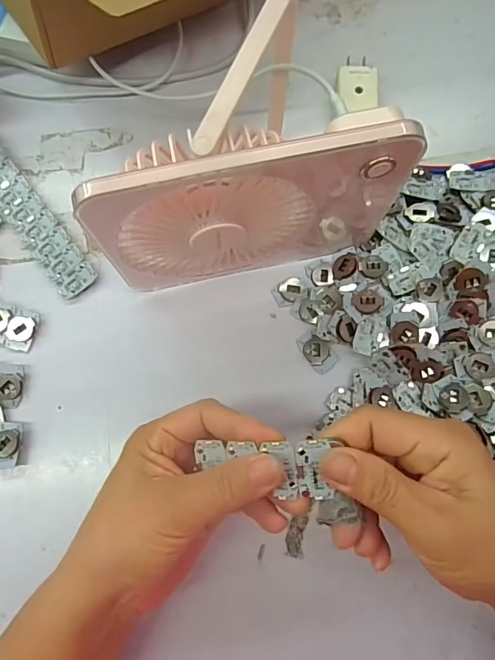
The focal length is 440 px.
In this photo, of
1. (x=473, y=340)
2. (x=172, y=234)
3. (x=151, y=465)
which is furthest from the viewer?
(x=473, y=340)

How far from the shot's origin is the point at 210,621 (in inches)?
11.10

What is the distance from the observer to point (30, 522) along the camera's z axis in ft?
0.964

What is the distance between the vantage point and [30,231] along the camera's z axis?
1.092ft

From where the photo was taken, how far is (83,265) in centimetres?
32.6

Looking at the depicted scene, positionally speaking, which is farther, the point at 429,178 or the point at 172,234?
the point at 429,178

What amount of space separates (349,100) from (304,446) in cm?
27.6

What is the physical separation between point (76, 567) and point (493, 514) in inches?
7.74

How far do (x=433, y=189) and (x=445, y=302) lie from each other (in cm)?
9.1

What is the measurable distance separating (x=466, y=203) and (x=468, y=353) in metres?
0.120

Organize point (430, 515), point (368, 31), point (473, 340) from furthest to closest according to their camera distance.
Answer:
point (368, 31) → point (473, 340) → point (430, 515)

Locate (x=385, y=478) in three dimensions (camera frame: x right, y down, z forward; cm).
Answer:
(6.3, 6.8, 20.5)

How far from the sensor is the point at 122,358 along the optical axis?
1.049 ft

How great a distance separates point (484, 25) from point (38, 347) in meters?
0.450

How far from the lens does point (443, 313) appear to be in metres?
0.307

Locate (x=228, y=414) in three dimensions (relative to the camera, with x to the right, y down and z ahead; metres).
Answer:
(-0.010, 0.044, 0.232)

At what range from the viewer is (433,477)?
0.211 metres

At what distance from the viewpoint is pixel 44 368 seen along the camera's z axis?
31.5 cm

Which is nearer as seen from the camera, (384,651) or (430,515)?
(430,515)

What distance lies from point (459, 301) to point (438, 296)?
14mm

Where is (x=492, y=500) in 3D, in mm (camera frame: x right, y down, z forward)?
(110, 77, 202)

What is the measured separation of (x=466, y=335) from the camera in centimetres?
30.2

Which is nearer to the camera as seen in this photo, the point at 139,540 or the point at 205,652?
the point at 139,540
